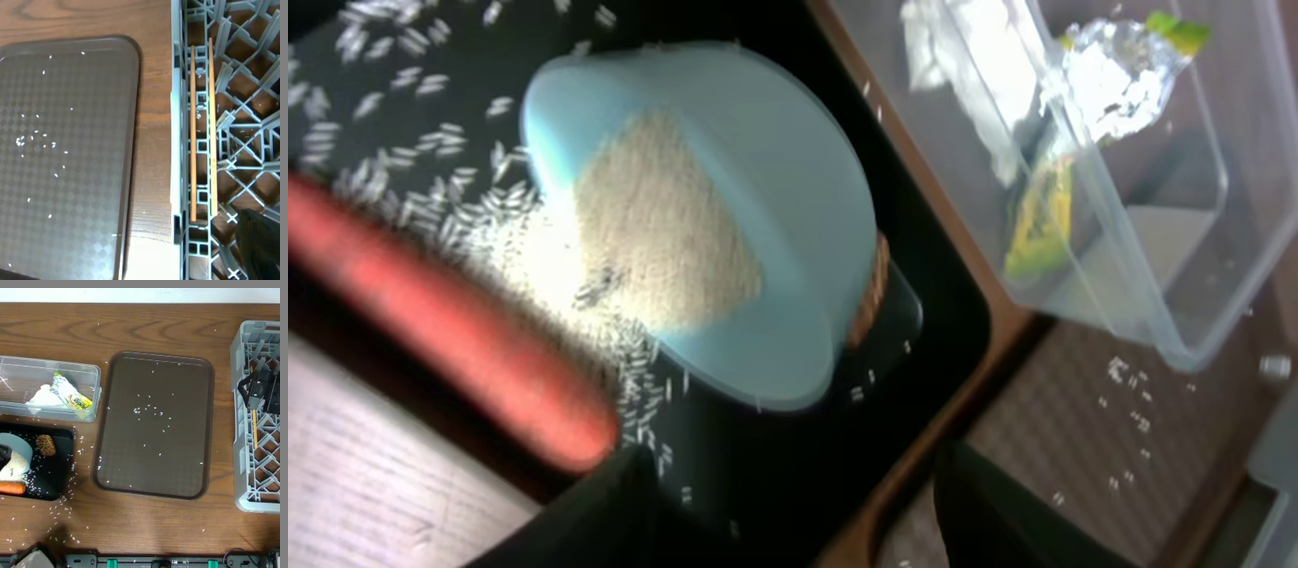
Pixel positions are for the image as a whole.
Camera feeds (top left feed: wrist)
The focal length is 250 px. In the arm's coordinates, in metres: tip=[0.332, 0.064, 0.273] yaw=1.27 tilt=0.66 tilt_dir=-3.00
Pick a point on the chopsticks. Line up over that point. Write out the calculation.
Chopsticks: pixel (212, 132)
Going straight down, the gripper lands at: (170, 193)
Gap right in the image ≈ 0.058 m
Gap up in the image ≈ 0.081 m
Image right, in the arm's axes = (cos(yaw), sin(yaw)) = (cos(1.27), sin(1.27)) = (0.296, 0.955)
Image up, in the arm's axes = (-sin(yaw), cos(yaw)) = (-0.955, 0.296)
Move = gap right * image right + gap up * image up = 0.058 * (0.296, 0.955) + 0.081 * (-0.955, 0.296) = (-0.060, 0.079) m
Target = tip + move = (0.332, 0.064) + (-0.060, 0.079) = (0.272, 0.143) m
Distance to move = sqrt((-0.060)^2 + 0.079^2) = 0.099 m
Already lined up (within 0.02 m)? 0.099 >= 0.02, so no
